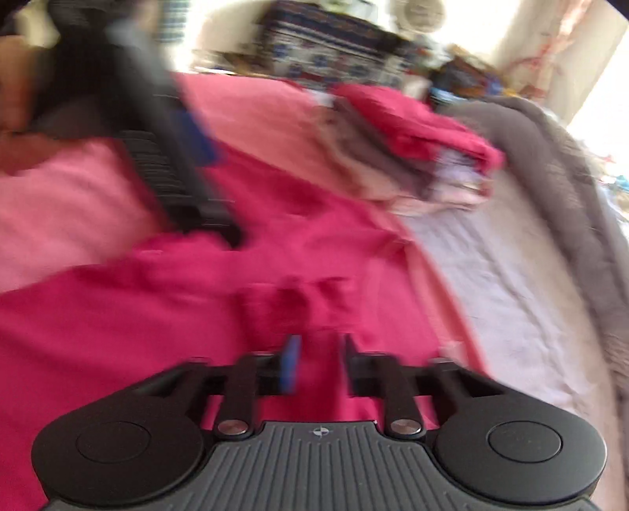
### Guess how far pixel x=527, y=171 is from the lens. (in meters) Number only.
0.637

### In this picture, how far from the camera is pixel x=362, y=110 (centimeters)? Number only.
32.2

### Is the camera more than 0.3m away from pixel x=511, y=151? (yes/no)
yes

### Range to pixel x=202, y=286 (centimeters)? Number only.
21.7

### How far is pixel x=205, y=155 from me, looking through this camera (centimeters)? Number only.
21.5

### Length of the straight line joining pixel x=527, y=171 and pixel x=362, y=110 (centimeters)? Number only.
61.6

